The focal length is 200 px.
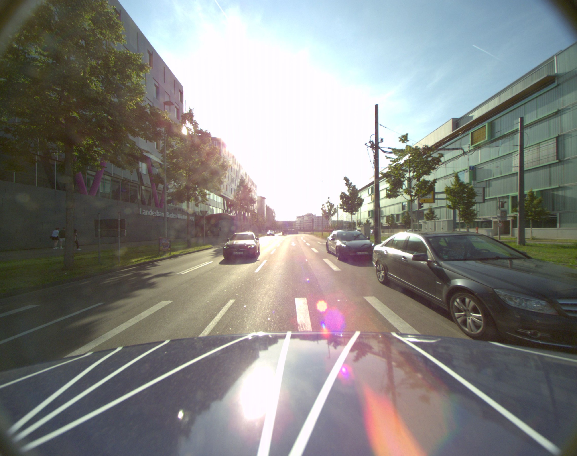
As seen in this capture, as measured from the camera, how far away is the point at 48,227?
16.5 meters

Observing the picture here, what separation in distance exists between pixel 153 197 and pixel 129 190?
11.1ft

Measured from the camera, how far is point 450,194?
65.8 ft

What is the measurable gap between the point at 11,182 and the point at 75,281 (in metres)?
17.3

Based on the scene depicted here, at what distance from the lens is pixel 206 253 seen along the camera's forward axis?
15.7 metres

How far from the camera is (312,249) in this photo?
1598 cm

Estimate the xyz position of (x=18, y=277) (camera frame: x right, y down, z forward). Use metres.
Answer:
(-10.43, 1.80, 7.80)

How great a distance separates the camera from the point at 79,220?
18957mm

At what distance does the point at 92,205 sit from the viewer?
66.2ft

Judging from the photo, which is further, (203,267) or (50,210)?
(50,210)

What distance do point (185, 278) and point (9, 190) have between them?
58.4ft

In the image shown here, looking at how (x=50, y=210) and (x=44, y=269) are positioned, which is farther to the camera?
(x=50, y=210)

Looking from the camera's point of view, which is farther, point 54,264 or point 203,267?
point 54,264

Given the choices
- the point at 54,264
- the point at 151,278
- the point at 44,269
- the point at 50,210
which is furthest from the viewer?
the point at 50,210

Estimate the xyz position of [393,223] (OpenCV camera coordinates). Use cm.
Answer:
(3389, -233, 6602)

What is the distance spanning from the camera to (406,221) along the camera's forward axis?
5667 centimetres

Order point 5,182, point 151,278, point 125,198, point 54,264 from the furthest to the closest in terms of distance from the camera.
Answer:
point 125,198, point 5,182, point 54,264, point 151,278

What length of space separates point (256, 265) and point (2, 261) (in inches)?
548

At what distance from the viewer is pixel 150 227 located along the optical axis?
28.4m

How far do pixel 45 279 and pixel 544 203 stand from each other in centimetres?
5237

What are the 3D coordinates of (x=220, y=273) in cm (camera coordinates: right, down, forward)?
(-276, 173, 805)

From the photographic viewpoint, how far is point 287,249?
17.1m

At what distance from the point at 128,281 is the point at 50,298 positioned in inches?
72.2
